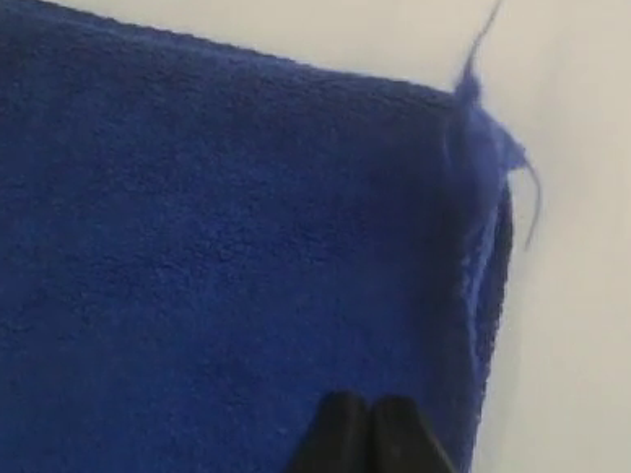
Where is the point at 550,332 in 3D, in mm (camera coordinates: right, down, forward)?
(46, 19, 155)

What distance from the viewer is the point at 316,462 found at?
0.094 m

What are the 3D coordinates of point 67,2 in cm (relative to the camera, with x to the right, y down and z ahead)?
(-5.6, -5.4, 19.0)

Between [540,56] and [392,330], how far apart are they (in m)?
0.065

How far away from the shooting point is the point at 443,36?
169 mm

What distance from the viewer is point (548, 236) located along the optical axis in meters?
0.158

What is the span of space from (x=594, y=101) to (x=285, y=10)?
0.227 feet

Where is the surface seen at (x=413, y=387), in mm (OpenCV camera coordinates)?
(20, 30, 158)

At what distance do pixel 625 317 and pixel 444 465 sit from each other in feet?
0.249

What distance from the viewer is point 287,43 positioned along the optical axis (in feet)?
0.580

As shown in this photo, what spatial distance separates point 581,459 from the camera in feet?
0.494

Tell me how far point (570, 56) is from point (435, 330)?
2.48 inches

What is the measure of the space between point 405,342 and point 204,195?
5.3 centimetres

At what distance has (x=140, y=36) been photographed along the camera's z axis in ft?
0.598

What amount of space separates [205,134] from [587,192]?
80mm

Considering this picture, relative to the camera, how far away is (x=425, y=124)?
0.164 metres

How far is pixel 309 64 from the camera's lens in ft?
0.574

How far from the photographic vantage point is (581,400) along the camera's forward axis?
0.152 meters
